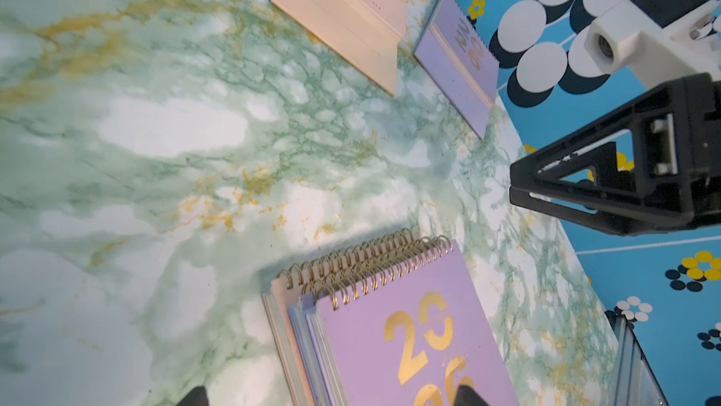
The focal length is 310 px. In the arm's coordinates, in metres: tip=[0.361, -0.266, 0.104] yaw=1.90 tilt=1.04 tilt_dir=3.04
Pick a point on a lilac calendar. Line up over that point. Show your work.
Lilac calendar: pixel (410, 339)
Spot straight below the gripper: (227, 394)
Gap right in the image ≈ 0.098 m
Gap up in the image ≈ 0.027 m
Image right, in the arm's axes = (cos(yaw), sin(yaw)) = (cos(1.90), sin(1.90)) = (-0.323, 0.946)
Image up, in the arm's axes = (-sin(yaw), cos(yaw)) = (-0.946, -0.323)
Move = gap right × image right + gap up × image up = 0.098 × (-0.323, 0.946) + 0.027 × (-0.946, -0.323) = (-0.057, 0.084) m
Target = tip + move = (0.361, -0.266) + (-0.057, 0.084) = (0.304, -0.182) m
Distance to move = √((-0.057)² + 0.084²) = 0.102 m
Lined up before moving (within 0.02 m)? 0.102 ≥ 0.02, so no
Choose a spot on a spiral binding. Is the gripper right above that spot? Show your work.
Spiral binding: pixel (358, 268)
Spot straight below the gripper: (227, 394)
Gap right in the image ≈ 0.074 m
Gap up in the image ≈ 0.071 m
Image right, in the arm's axes = (cos(yaw), sin(yaw)) = (cos(1.90), sin(1.90)) = (-0.323, 0.946)
Image up, in the arm's axes = (-sin(yaw), cos(yaw)) = (-0.946, -0.323)
Move = gap right × image right + gap up × image up = 0.074 × (-0.323, 0.946) + 0.071 × (-0.946, -0.323) = (-0.091, 0.047) m
Target = tip + move = (0.361, -0.266) + (-0.091, 0.047) = (0.270, -0.219) m
Distance to move = √((-0.091)² + 0.047²) = 0.102 m
Lined up (within 0.02 m)? 0.102 ≥ 0.02, so no
